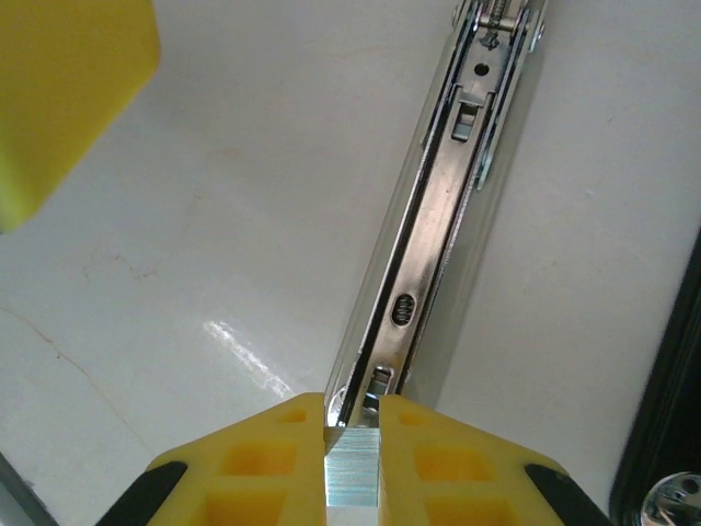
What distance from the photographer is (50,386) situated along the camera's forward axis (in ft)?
0.603

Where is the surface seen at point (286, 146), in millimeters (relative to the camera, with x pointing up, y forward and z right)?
(44, 162, -23)

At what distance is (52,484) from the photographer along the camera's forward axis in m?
0.181

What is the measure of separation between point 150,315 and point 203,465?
0.125 m

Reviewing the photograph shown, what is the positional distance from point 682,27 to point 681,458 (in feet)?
0.416

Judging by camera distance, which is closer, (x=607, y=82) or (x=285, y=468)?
(x=285, y=468)

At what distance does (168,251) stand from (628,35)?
0.585 feet

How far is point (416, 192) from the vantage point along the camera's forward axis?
122mm

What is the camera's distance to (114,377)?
0.577 ft

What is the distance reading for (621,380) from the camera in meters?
0.130

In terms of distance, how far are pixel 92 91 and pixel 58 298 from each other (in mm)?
159

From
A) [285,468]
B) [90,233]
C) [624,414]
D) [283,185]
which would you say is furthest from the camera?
[90,233]

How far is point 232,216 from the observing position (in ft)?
0.544

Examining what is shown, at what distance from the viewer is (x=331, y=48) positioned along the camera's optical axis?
0.159m

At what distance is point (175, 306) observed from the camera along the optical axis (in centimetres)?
17.0

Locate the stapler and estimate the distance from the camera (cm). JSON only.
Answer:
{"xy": [429, 247], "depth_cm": 12.0}

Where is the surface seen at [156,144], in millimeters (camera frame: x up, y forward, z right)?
(49, 177, -79)

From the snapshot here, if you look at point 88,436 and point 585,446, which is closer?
point 585,446
